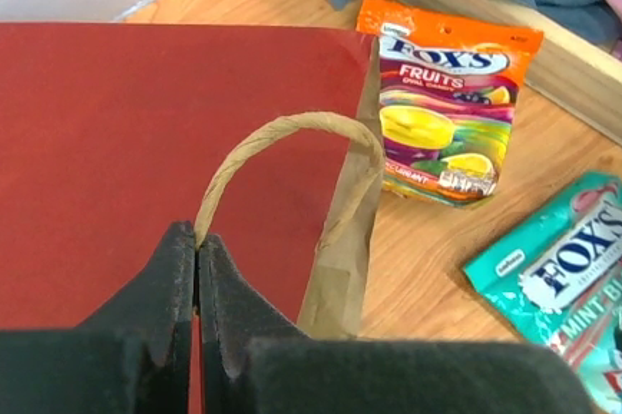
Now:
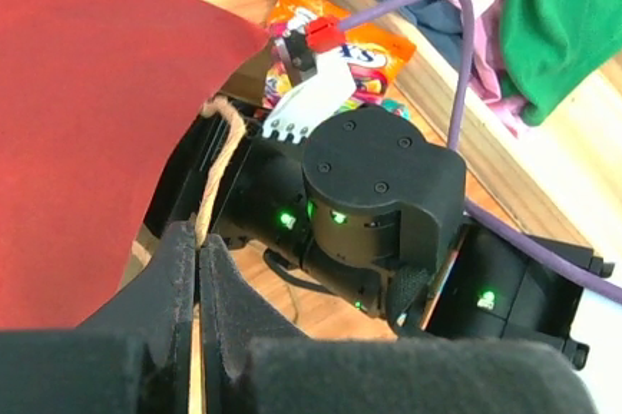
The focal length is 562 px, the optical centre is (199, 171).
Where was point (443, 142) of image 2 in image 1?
[605, 138]
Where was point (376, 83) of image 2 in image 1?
[501, 92]
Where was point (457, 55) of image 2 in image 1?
[599, 27]
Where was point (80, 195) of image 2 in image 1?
hidden
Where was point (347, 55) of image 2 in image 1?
[456, 65]
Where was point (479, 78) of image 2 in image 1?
out of view
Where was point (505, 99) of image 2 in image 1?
out of view
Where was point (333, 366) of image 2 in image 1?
on the gripper
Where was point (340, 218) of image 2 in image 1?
hidden
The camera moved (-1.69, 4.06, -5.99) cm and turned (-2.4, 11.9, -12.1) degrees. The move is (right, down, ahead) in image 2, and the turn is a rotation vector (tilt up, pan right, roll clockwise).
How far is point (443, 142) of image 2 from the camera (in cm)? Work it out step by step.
In image 1: (605, 138)
Lens distortion: too large to triangulate
Depth by eye: about 53.8 cm
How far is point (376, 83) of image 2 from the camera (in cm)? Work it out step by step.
In image 1: (501, 92)
Lens distortion: small
With the camera's turn undone = (501, 92) rotated by (2.4, -11.9, 12.1) degrees = (377, 124)
Parallax in y = 124 - 83 = 41 px
Pixels from centre = 124 - 171 = -47 px
Depth = (focal length * move down - pixels from centre * move ahead) / parallax = (562 * 4.06 - (-47) * (-5.99)) / 41 = (2281.72 - 281.53) / 41 = 2000.19 / 41 = 48.8 cm
